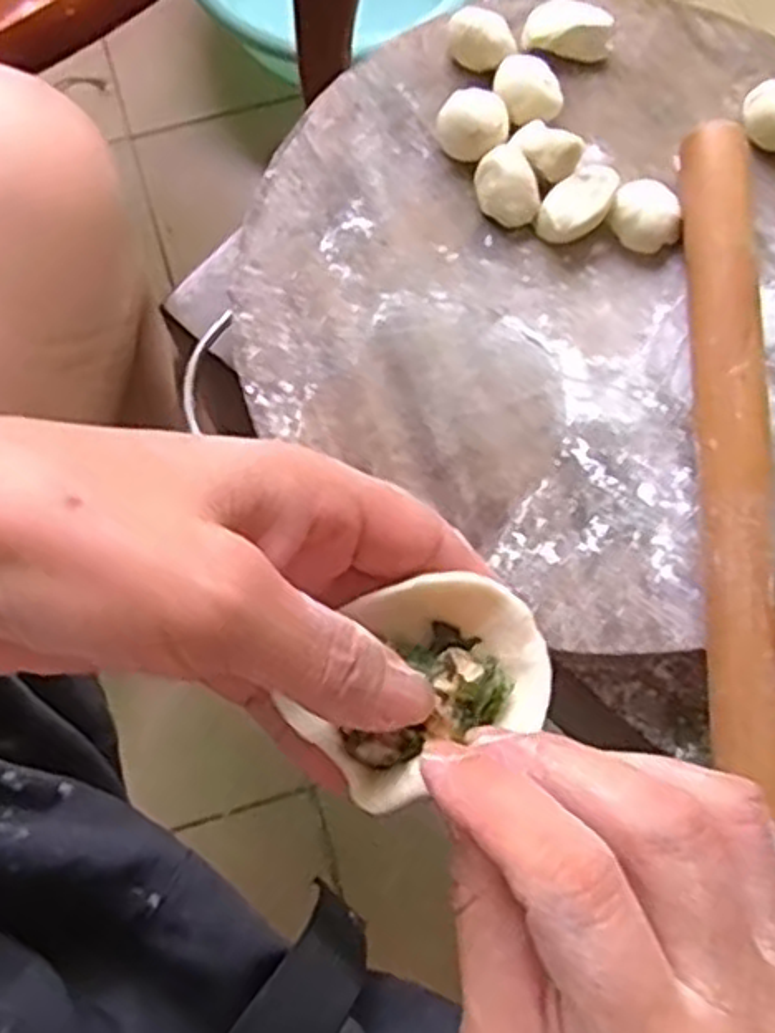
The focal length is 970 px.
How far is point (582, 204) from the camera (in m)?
0.373
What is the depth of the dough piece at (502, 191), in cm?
38.3
